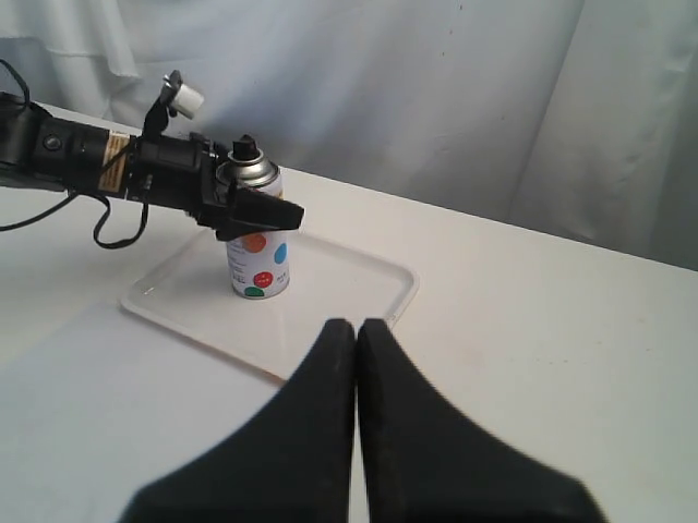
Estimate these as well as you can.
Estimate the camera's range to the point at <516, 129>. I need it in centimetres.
80.0

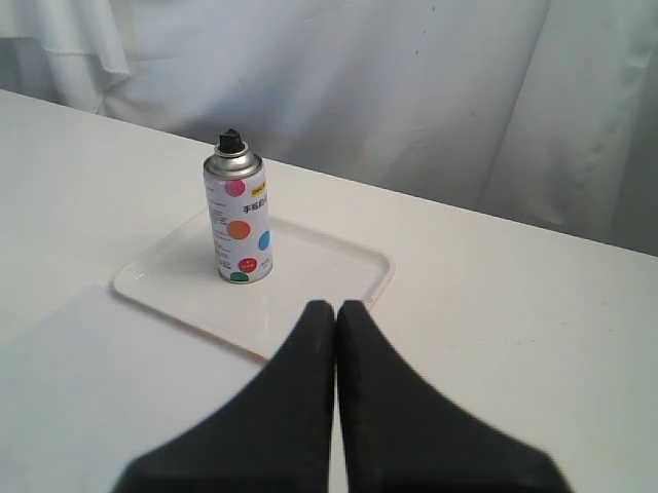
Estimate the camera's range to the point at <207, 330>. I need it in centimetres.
48.6

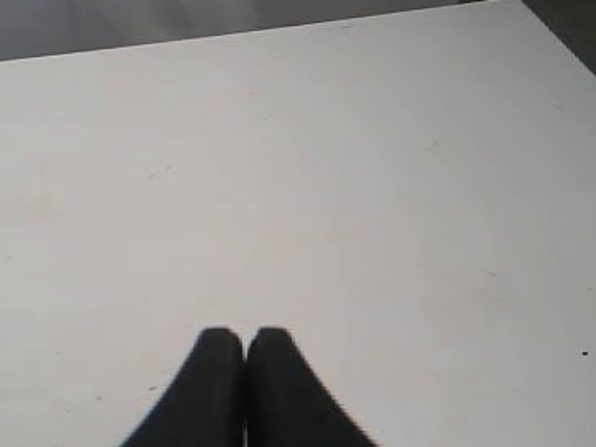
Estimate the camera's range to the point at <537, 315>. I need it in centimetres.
38.7

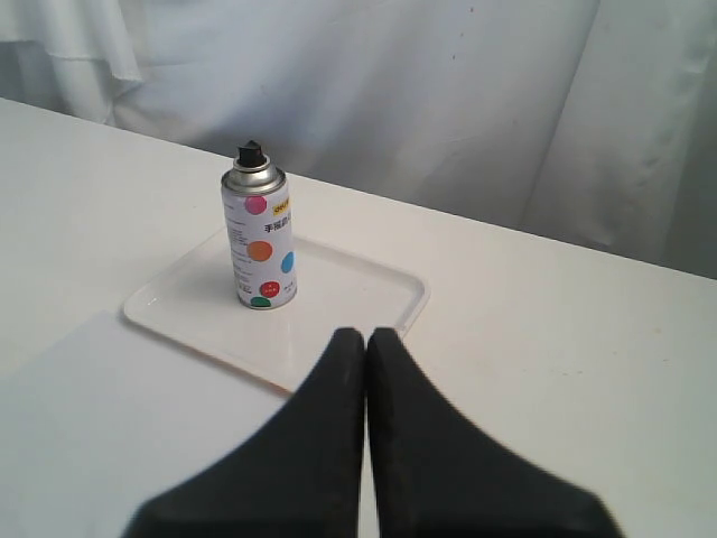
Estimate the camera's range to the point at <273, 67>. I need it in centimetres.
89.5

